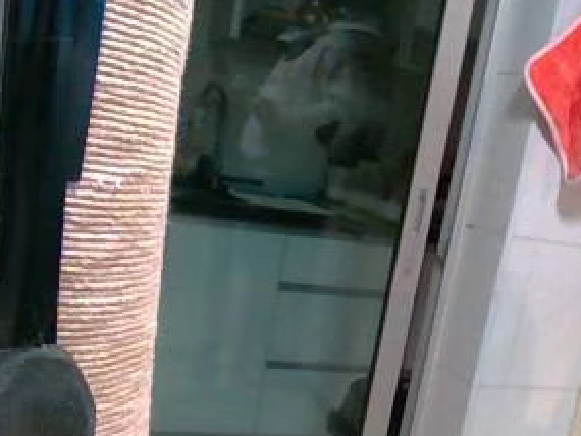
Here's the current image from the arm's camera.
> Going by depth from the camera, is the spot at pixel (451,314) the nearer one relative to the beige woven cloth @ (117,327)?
Nope.
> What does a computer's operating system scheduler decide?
It decides which process or thread gets to run on the processor and when.
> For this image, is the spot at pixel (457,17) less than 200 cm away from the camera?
Yep.
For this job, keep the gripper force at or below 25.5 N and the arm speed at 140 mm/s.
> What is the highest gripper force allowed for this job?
25.5 N
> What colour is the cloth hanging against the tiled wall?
The cloth is red with a pale edge.
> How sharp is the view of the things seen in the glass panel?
Dim and blurry
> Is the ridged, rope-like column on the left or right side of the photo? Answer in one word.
Left
